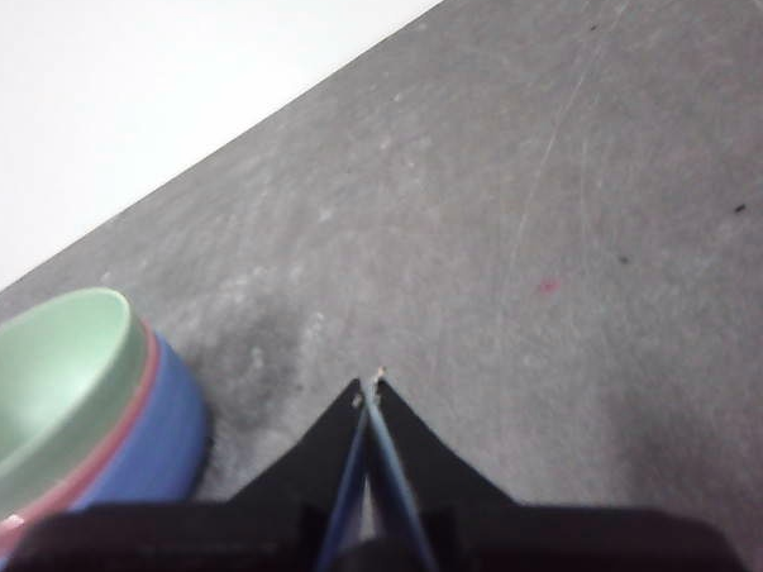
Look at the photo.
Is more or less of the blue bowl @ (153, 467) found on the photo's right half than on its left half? less
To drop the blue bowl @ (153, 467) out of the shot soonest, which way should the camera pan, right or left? right
